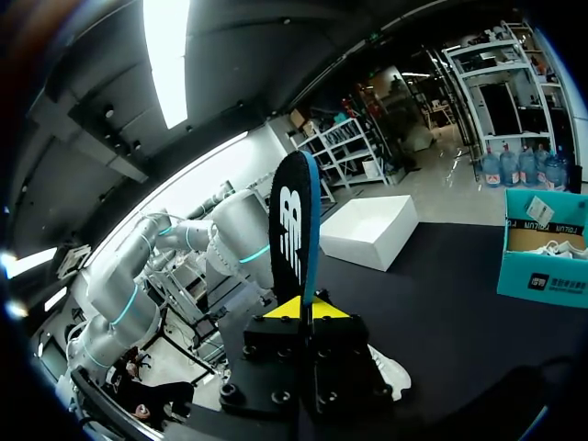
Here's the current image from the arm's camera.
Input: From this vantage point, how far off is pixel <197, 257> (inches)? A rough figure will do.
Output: 154 inches.
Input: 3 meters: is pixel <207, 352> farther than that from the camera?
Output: no
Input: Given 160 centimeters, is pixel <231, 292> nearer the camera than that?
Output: yes
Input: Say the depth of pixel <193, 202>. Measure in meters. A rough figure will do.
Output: Pixel <193, 202> sits about 4.10 meters away.
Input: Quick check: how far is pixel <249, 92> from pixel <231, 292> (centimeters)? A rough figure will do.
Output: Best guess: 462 centimeters.
